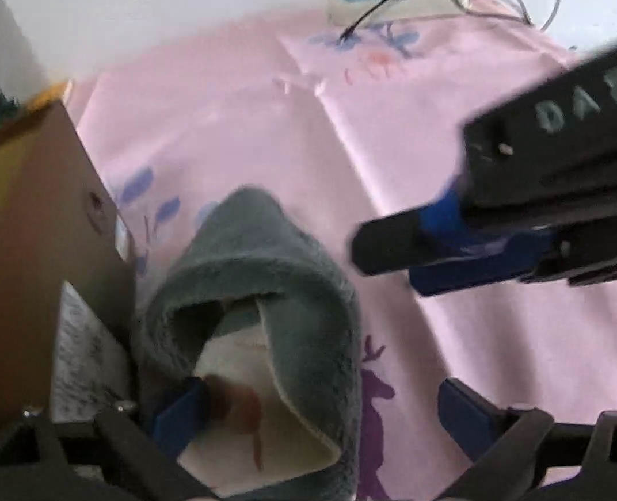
Please report the distance between the lens and the cardboard box at (29, 243). (in mm) Return JSON. Answer: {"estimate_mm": 128}
Measure the grey plush slipper at (259, 266) to the cardboard box at (29, 243), straight line. (in mm) Return JSON. Answer: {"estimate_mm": 84}
What's the range from the camera to point (605, 422)? (in mm) Return JSON. Answer: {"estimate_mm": 71}
Depth-wise, which is further back, point (582, 364) or point (387, 256)? Return JSON. Answer: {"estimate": "point (582, 364)"}
What depth does the camera see the grey plush slipper at (259, 266) at? (in mm) Return JSON. Answer: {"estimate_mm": 129}
camera to point (301, 133) distance pls
(in mm) Return JSON. Answer: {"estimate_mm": 298}
For this image, determine the depth of point (88, 129). (in mm) Return JSON. Answer: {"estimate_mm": 370}
